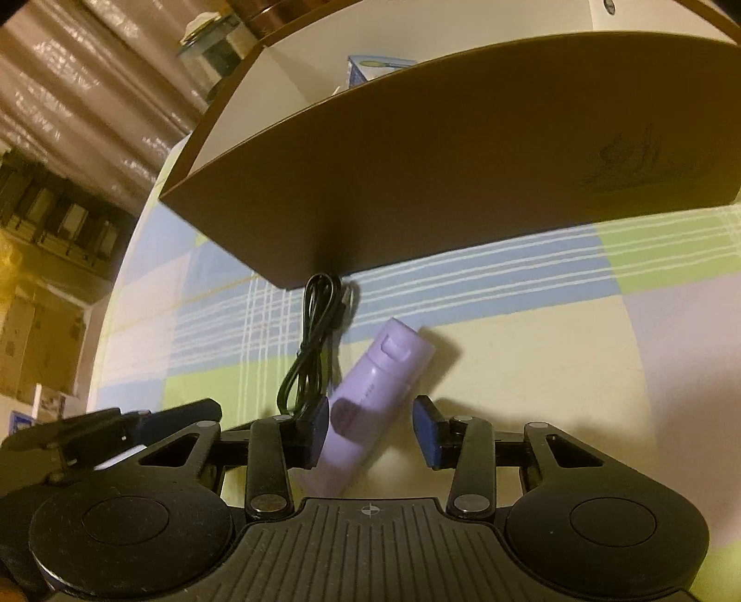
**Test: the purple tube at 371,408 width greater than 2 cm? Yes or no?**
yes

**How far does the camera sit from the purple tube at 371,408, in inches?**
about 6.4 in

